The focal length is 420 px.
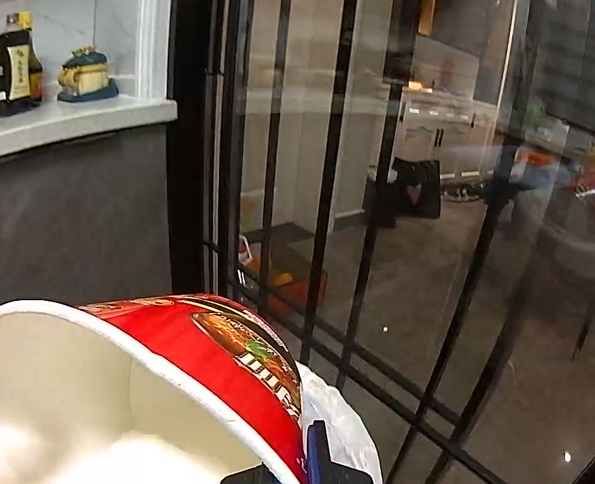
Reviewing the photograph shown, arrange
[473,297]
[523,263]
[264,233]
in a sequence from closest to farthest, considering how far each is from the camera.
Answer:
1. [523,263]
2. [473,297]
3. [264,233]

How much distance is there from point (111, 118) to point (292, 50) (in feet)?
1.213

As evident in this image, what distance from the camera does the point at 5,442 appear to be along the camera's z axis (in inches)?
4.79

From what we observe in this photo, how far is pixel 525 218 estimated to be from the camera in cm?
40.4

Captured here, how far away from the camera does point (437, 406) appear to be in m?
0.539

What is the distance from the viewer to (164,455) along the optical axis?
0.494ft

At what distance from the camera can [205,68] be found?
2.780 ft

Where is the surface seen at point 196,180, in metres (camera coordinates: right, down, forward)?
(-0.227, -0.146, 0.945)

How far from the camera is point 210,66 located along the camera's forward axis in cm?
84.6

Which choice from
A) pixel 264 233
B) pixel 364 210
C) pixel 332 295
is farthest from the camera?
pixel 264 233

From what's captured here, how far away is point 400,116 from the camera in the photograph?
19.47 inches

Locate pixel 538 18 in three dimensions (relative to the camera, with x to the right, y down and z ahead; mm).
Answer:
(239, -245, 339)

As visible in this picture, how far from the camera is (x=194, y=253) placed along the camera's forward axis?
102.2cm

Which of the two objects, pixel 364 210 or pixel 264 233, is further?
pixel 264 233

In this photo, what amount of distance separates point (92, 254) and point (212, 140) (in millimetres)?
358

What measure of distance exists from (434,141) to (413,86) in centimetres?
7.3

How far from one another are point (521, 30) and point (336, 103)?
0.274 metres

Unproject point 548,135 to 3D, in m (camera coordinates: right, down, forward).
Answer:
(0.250, -0.122, 0.367)

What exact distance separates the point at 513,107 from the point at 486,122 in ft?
0.120

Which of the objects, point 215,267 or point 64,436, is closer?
point 64,436

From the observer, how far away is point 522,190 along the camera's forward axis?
0.400 metres

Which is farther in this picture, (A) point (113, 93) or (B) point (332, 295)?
(A) point (113, 93)

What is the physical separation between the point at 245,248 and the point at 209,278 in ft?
0.901
